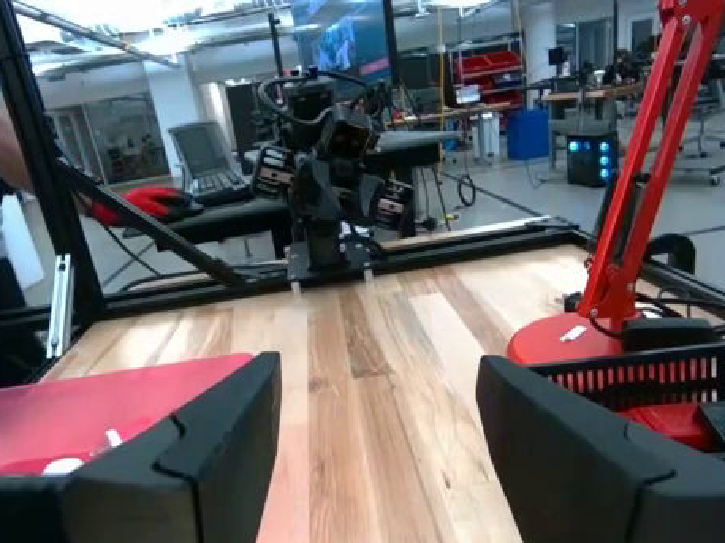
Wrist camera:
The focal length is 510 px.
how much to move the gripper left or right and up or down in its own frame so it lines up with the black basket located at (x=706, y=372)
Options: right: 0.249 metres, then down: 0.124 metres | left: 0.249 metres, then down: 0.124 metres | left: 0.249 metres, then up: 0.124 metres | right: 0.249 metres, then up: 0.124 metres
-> right: 0.249 metres, then down: 0.124 metres
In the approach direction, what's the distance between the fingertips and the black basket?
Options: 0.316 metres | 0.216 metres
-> 0.216 metres
